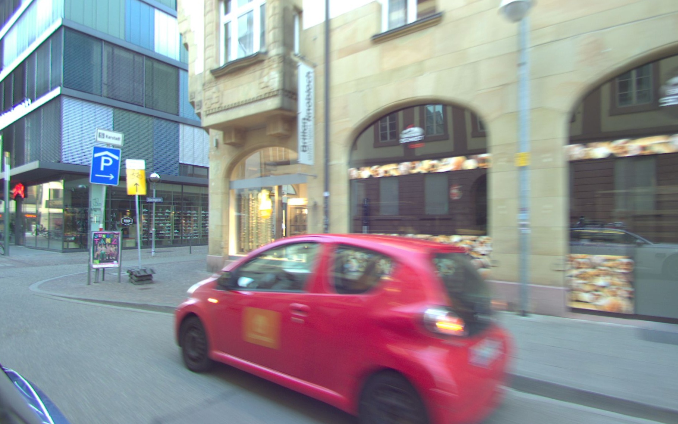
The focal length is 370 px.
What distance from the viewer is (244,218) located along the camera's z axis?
35.5 ft

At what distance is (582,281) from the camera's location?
18.6ft

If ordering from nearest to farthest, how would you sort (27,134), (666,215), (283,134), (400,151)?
(283,134) → (400,151) → (666,215) → (27,134)

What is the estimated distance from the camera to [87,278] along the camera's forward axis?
985 cm

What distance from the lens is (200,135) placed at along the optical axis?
939 inches

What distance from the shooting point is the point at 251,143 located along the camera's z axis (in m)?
9.78

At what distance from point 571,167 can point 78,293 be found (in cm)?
930

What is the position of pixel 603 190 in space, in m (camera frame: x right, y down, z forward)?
(5.76, -0.46, 8.21)

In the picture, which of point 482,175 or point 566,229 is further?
point 482,175

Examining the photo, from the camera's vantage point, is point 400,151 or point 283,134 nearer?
point 283,134

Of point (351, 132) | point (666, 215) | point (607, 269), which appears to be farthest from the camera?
point (666, 215)

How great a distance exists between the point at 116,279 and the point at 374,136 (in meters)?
7.58

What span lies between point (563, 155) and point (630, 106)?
3443mm

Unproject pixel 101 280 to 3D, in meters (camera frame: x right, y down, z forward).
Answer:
(-6.02, 1.68, 9.31)

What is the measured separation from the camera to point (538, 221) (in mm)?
5767

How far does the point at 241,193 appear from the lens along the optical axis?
10755 mm

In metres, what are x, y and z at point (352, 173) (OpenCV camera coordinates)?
(0.30, -0.82, 8.11)

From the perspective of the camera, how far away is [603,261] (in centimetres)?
548

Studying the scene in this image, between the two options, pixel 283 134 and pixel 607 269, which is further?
pixel 283 134

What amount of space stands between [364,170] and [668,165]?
1042 cm

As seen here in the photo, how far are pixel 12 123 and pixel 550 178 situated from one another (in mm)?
29017

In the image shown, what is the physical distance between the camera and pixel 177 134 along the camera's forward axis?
73.7ft

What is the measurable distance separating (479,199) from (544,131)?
21.9 ft
